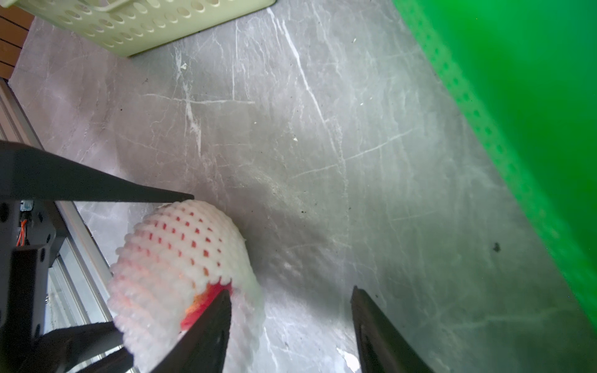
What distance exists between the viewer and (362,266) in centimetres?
12.0

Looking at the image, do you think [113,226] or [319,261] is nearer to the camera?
[319,261]

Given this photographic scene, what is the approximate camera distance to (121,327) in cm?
10.1

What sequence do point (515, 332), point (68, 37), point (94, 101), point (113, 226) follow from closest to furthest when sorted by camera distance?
1. point (515, 332)
2. point (113, 226)
3. point (94, 101)
4. point (68, 37)

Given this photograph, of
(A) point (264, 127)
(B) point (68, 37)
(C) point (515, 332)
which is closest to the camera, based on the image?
(C) point (515, 332)

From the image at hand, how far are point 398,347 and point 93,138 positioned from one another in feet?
1.096

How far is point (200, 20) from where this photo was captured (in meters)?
0.175

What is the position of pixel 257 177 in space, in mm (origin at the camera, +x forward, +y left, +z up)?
(153, 25, 3)

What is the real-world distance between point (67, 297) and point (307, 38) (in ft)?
1.157

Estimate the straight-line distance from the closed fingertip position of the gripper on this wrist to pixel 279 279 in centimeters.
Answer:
4.6

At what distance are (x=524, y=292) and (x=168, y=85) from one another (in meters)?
0.281

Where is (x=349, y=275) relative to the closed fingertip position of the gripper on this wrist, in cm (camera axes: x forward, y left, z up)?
(2.8, -3.3, 0.0)

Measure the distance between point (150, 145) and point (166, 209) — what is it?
0.118 m

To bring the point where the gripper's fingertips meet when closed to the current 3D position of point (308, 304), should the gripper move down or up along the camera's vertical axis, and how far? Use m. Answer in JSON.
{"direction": "down", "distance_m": 0.020}

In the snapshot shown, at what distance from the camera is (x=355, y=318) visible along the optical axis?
0.301ft

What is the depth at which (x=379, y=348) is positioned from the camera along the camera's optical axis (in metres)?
0.068

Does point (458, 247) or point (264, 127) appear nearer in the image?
point (458, 247)

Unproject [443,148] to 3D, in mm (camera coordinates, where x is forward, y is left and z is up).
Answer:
(111, -80, 17)

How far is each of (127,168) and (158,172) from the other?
0.049 m

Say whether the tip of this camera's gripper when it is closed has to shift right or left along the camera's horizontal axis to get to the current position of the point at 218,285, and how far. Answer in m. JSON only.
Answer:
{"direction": "left", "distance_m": 0.035}

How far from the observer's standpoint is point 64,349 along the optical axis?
0.119m

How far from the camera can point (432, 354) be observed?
0.104 m

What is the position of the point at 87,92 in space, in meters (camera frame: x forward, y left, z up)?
(0.260, 0.256, 0.105)

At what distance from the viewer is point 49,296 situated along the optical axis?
0.794 feet

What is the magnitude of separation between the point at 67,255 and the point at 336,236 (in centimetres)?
31.7

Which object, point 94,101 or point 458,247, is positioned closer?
point 458,247

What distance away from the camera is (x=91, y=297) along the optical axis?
0.220m
